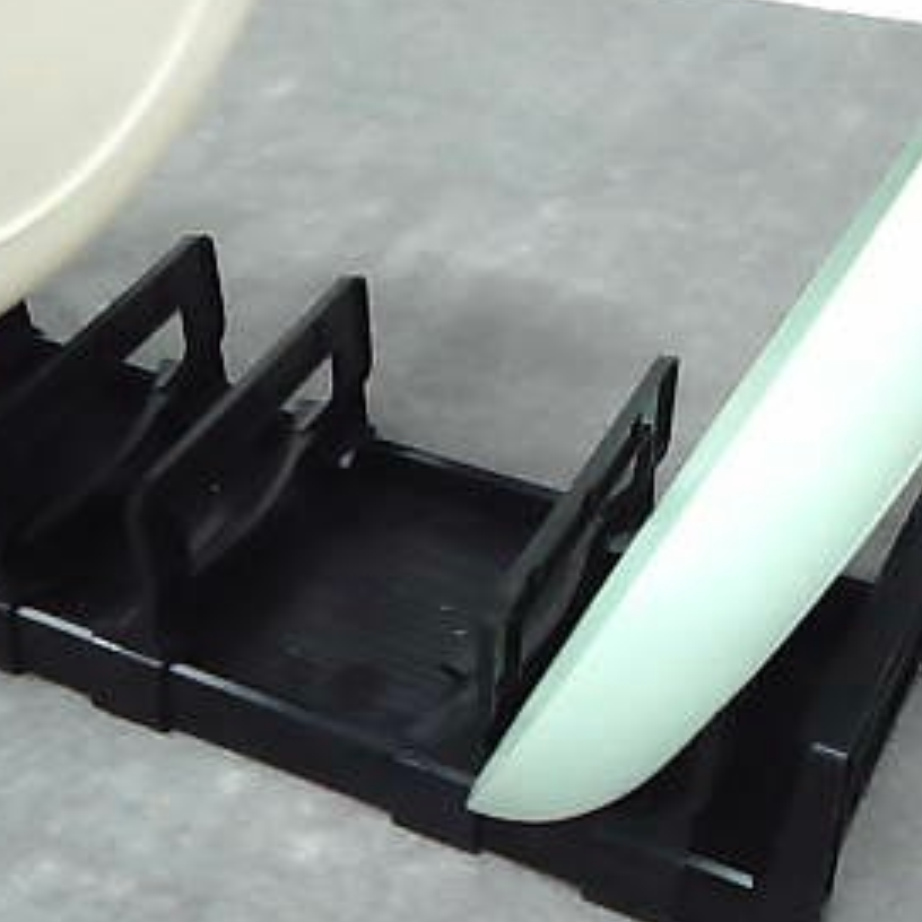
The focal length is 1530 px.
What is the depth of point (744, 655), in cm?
25.3
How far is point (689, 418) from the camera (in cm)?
48.1
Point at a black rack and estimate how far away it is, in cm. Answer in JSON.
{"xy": [272, 581], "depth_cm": 42.9}
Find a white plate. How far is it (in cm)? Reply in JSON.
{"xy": [903, 313], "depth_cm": 22.8}
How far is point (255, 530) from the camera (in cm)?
41.8
